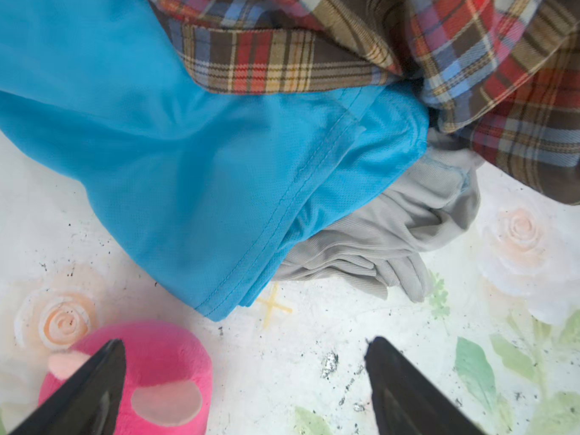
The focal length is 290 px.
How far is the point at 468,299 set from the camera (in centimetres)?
26.9

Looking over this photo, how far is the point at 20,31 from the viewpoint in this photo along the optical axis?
12.5 cm

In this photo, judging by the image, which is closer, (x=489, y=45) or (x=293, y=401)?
(x=489, y=45)

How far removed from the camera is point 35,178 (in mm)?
176

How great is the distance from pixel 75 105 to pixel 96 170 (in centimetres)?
3.8

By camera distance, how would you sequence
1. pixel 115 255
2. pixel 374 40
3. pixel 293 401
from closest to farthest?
1. pixel 374 40
2. pixel 115 255
3. pixel 293 401

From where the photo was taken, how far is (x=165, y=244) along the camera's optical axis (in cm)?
17.9

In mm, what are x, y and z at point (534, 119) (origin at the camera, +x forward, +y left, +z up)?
(183, -137, 54)

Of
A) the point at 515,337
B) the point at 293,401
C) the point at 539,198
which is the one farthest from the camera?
the point at 539,198

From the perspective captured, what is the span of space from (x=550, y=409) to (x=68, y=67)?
42.0 cm

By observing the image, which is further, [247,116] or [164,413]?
[247,116]

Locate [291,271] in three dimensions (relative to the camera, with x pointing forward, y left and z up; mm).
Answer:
(219, 1, -37)

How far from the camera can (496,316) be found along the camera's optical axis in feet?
0.90

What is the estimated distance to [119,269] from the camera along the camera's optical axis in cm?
18.7

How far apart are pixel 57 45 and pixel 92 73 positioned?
0.02 metres

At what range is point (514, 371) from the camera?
10.72 inches

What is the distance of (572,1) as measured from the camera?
146 millimetres

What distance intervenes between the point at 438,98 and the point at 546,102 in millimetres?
67

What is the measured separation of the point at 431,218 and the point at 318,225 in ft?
0.33

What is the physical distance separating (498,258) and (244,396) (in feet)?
0.79

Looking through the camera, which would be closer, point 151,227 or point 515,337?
point 151,227

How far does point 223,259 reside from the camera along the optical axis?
180mm

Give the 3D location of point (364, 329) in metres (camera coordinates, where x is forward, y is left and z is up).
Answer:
(0.237, -0.054, -0.079)
